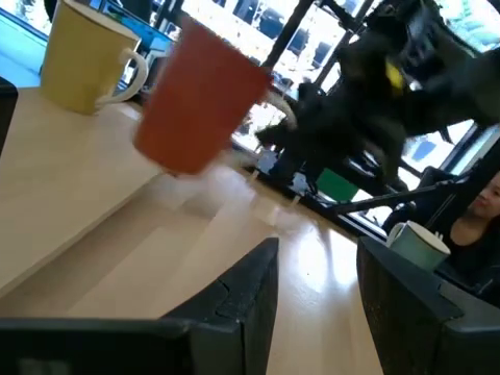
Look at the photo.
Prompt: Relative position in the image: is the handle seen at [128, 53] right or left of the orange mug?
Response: left

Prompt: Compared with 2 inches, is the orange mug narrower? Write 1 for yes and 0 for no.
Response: 0

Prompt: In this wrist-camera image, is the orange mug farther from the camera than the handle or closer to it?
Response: closer

